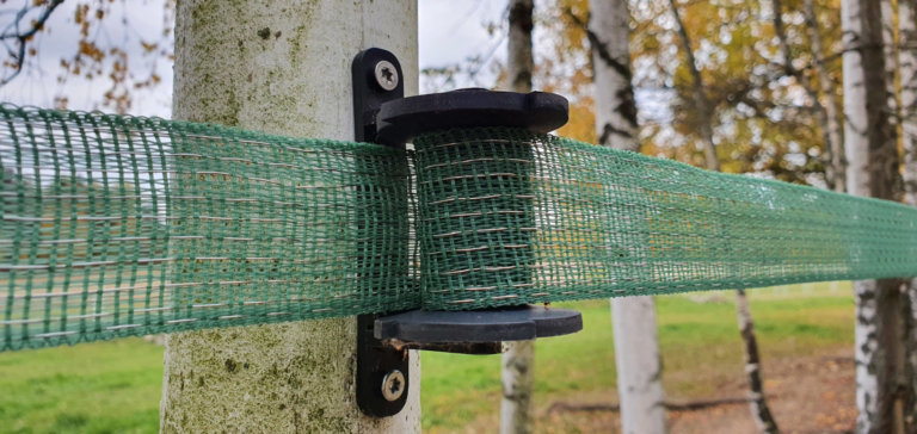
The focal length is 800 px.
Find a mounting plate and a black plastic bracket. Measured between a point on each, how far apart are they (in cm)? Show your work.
Mounting plate: pixel (380, 372), depth ≈ 19.2 cm
Black plastic bracket: pixel (373, 352), depth ≈ 19.3 cm
Offset across the image ≈ 0.5 cm
Depth offset = 19.3 - 19.2 = 0.1 cm
Distance = √(offset across the image² + depth offset²) = √(0.5² + 0.1²) = 0.5 cm
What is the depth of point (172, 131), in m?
0.179
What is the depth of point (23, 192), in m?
0.159
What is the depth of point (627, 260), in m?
0.259
